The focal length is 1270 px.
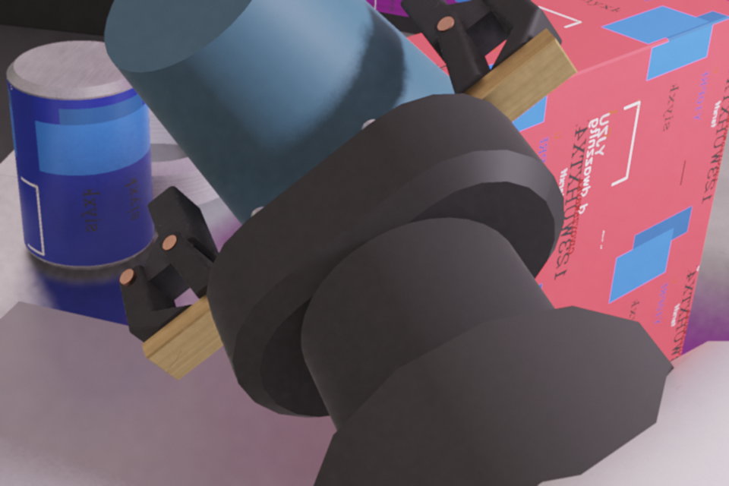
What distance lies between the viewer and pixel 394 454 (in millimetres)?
221

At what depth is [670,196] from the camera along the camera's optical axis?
1.665 feet

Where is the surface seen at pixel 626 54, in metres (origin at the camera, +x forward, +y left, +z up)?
(0.444, -0.092, 0.066)

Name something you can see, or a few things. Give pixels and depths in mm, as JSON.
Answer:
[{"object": "can", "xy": [80, 156], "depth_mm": 667}]

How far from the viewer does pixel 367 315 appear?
10.19 inches

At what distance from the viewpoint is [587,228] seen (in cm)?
47.2

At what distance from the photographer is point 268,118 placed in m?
0.33

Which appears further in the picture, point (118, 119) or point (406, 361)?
point (118, 119)

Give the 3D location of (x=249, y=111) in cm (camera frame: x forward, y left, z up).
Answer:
(32.2, 2.9, 3.4)

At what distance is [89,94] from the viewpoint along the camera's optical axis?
653 mm

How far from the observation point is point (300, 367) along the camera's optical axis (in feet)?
0.96

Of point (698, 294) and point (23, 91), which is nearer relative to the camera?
point (23, 91)

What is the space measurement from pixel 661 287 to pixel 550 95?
0.15 meters

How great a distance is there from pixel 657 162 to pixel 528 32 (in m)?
0.20

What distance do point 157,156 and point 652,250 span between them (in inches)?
16.18

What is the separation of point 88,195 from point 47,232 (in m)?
0.04

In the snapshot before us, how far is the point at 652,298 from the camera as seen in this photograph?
532 millimetres

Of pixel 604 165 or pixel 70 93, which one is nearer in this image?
pixel 604 165
